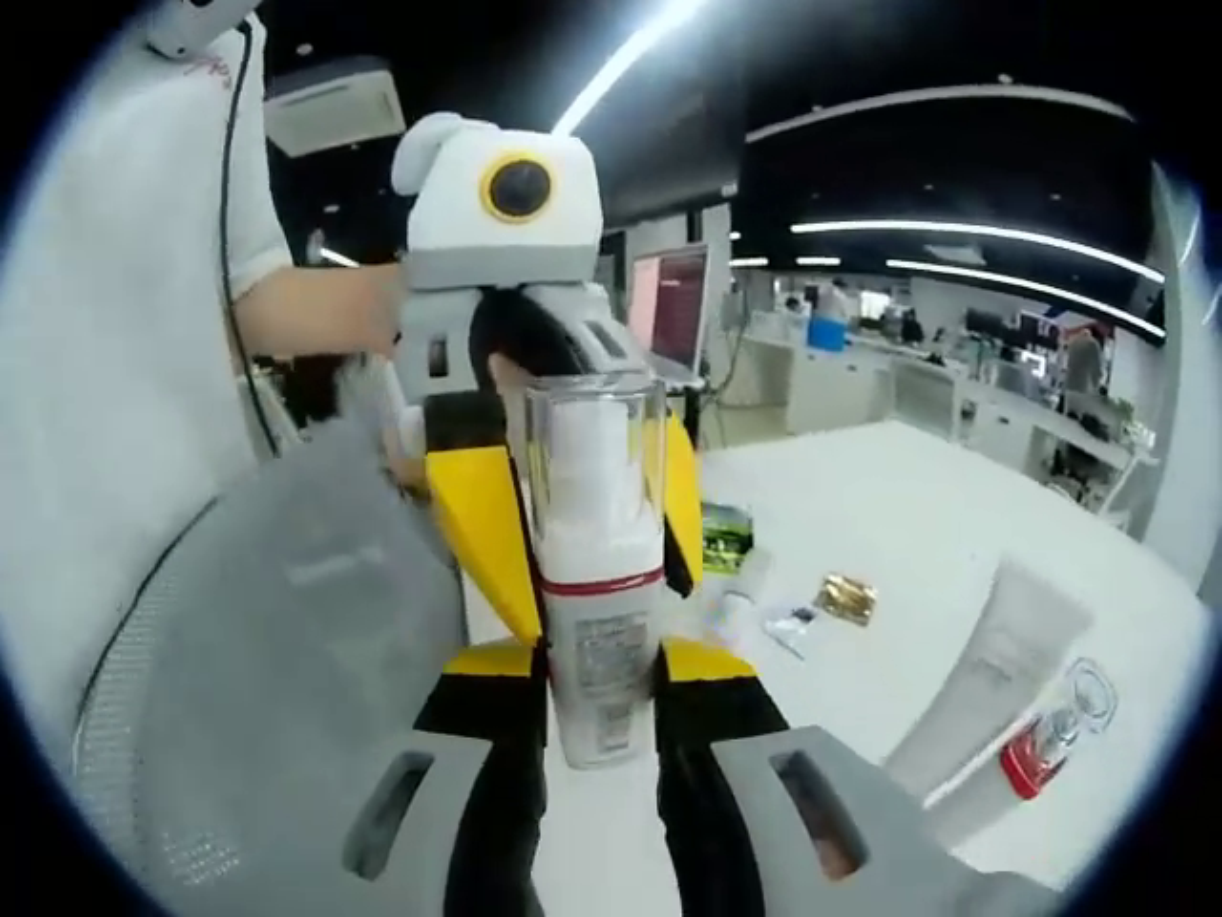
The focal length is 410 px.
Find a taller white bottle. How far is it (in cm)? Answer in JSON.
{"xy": [596, 430], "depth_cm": 7.7}
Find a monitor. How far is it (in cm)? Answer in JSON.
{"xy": [669, 300], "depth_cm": 72.6}
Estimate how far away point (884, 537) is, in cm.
44.3
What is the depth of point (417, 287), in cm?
13.1
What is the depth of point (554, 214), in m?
0.130
